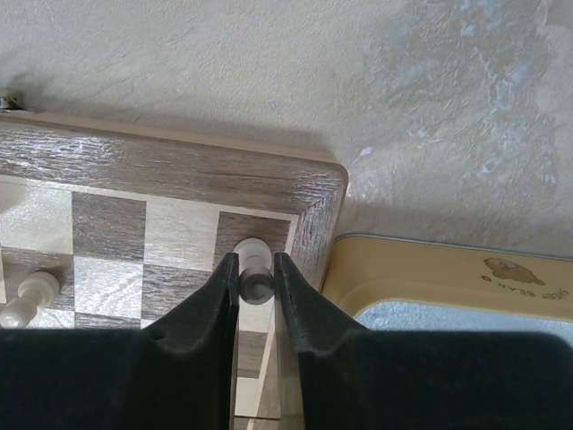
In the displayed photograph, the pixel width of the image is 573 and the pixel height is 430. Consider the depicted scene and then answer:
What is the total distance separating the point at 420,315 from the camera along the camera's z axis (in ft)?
0.55

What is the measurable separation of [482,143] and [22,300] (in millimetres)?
217

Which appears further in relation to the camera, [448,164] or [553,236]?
[553,236]

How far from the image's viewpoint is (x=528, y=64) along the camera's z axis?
0.596ft

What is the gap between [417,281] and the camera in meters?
0.17

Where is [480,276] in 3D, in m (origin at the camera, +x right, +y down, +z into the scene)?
(0.089, 0.028, 0.184)

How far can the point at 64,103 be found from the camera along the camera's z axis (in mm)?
163

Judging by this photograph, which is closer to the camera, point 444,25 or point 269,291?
point 269,291

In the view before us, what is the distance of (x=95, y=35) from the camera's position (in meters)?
0.16

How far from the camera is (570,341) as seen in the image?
0.24 metres

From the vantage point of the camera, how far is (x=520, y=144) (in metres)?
0.20

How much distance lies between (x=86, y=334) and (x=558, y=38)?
0.22 m

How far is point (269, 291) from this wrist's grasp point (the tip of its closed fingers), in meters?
0.02

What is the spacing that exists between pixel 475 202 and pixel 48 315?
0.712ft

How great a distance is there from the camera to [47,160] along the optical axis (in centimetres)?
14.8

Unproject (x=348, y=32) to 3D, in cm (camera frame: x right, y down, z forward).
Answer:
(2.6, -7.7, 16.7)

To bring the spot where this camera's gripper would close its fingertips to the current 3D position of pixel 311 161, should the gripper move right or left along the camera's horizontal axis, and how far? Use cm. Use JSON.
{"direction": "right", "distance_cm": 2.1}

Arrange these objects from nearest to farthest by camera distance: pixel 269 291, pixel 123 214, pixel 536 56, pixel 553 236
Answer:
pixel 269 291 < pixel 123 214 < pixel 536 56 < pixel 553 236

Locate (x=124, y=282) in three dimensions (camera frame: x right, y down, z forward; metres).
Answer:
(-0.074, 0.031, 0.171)

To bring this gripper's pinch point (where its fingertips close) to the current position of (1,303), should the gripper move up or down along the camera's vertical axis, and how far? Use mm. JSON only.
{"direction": "down", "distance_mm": 23}

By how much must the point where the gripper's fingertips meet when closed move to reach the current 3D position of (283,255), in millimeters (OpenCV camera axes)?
(10, -3, -11)

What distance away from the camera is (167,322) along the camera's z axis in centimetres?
8.0

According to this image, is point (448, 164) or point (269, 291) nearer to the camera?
point (269, 291)

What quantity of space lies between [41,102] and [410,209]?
18.0 centimetres

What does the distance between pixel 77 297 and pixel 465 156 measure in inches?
7.70

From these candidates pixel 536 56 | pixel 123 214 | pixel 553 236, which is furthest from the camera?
pixel 553 236

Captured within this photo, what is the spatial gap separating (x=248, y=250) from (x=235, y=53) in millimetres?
84
